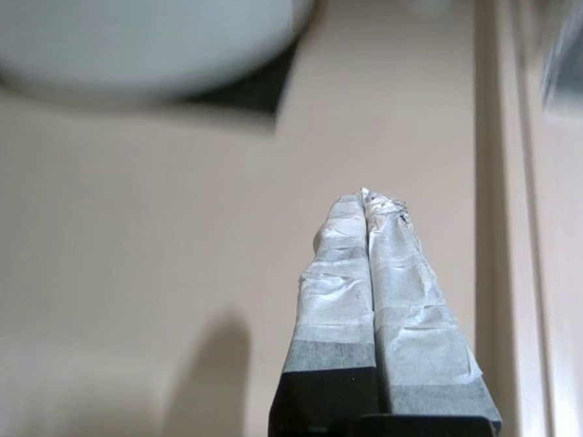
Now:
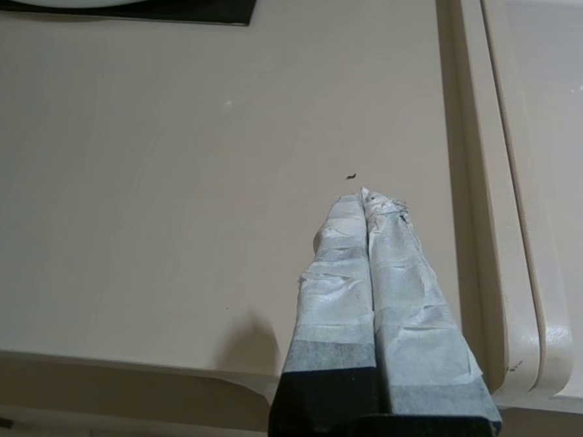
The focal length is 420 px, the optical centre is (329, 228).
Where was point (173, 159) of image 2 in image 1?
[185, 316]
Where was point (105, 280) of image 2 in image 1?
out of view
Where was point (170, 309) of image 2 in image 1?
out of view
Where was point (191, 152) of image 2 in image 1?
[204, 308]
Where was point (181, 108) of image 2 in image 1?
[198, 252]
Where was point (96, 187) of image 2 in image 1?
[103, 344]
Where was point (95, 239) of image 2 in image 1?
[97, 411]
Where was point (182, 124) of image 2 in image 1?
[198, 272]
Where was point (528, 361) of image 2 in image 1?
out of view
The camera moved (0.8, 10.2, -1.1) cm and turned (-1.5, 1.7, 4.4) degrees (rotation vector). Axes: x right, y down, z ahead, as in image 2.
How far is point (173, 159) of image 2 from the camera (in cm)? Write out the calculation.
Same point in image 1: (185, 316)
Lens distortion: small
Corrected for the turn = (185, 316) rotated by (1.5, -1.7, -4.4) degrees = (179, 317)
Shift in y = 317 - 159 = 158 px
Pixels from centre = 317 - 228 = 89 px
Depth = (focal length * move down - pixels from centre * move ahead) / shift = (420 * 10.2 - 89 * (-1.1)) / 158 = (4284 - (-97.9)) / 158 = 4381.9 / 158 = 27.7 cm
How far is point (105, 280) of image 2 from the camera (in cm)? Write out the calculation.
Same point in image 1: out of view, so can't triangulate
Depth by eye ≈ 23.5 cm
